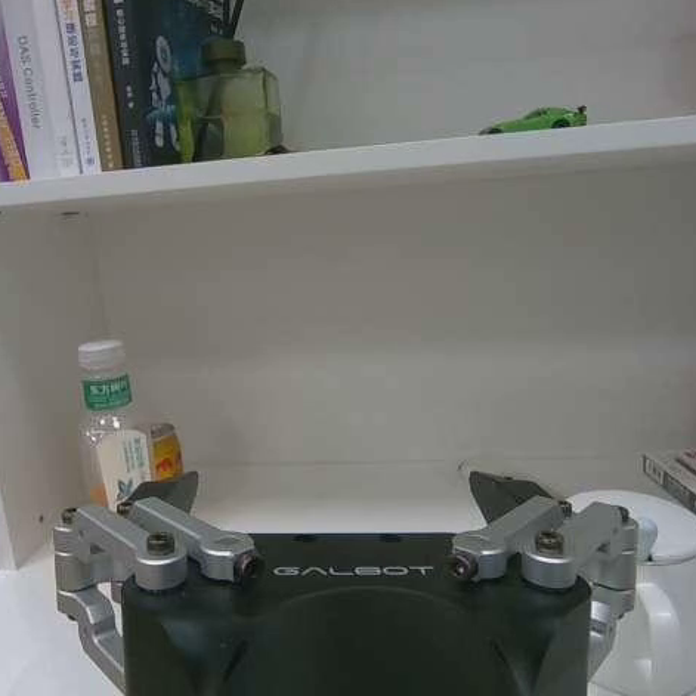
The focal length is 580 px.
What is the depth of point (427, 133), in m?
0.627
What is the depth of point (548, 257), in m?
0.633
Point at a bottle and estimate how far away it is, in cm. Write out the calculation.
Pixel: (229, 105)
Edge pixels: (178, 102), (278, 92)
Apparent span = √((278 - 178)² + (102 - 92)²) = 100 px
Physical span ≈ 9.4 cm
Depth = focal length × physical span / apparent span = 580 × 9.4 / 100 = 54.5 cm
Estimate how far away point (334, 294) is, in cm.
67.7
